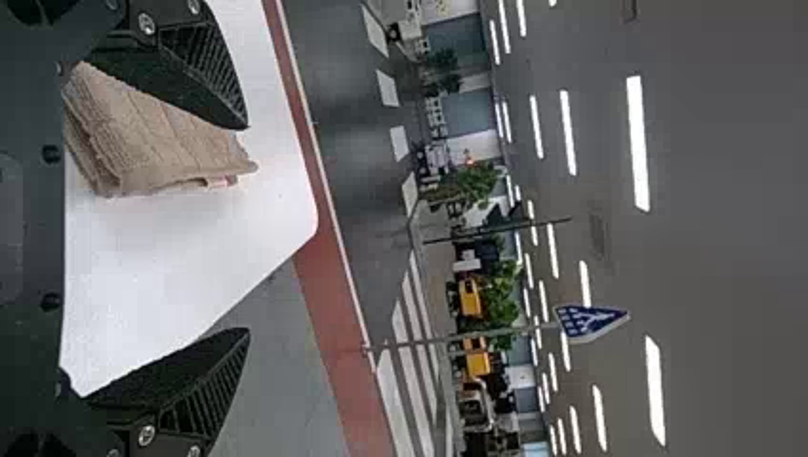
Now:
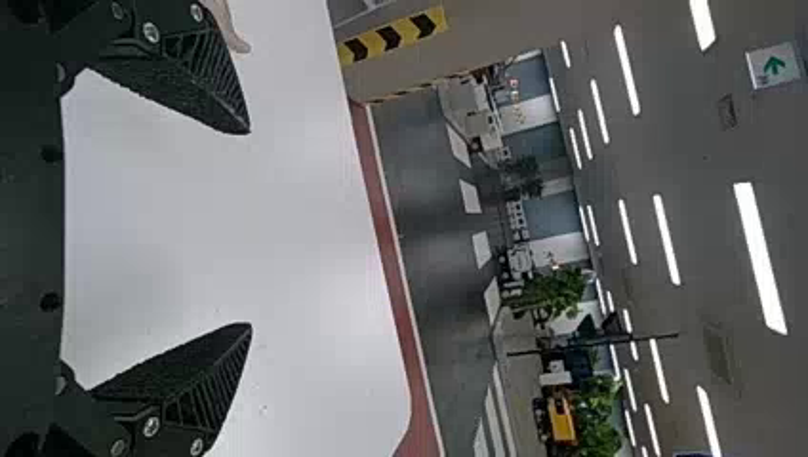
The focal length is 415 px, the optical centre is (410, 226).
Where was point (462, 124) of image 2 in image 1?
[378, 7]
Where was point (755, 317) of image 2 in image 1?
[629, 199]
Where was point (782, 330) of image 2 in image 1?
[646, 208]
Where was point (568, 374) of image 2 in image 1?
[478, 261]
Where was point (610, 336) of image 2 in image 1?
[514, 222]
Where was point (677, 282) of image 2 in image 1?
[573, 173]
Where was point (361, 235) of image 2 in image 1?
[261, 62]
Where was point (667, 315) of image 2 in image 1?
[563, 202]
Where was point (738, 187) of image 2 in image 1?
[630, 81]
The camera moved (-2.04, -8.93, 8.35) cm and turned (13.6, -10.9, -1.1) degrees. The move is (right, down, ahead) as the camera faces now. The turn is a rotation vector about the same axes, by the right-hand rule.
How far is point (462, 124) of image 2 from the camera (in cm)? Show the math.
Same point in image 1: (378, 7)
Lens distortion: small
With the camera's turn undone = (378, 7) rotated by (-13.6, 10.9, 1.1) degrees = (460, 121)
Shift in y = 121 - 124 = -3 px, too small to triangulate
Depth ≈ 795.1 cm
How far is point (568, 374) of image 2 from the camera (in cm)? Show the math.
Same point in image 1: (478, 261)
Lens distortion: small
With the camera's turn undone = (478, 261) rotated by (-13.6, 10.9, 1.1) degrees = (567, 372)
Shift in y = 372 - 374 = -2 px, too small to triangulate
Depth ≈ 1245.2 cm
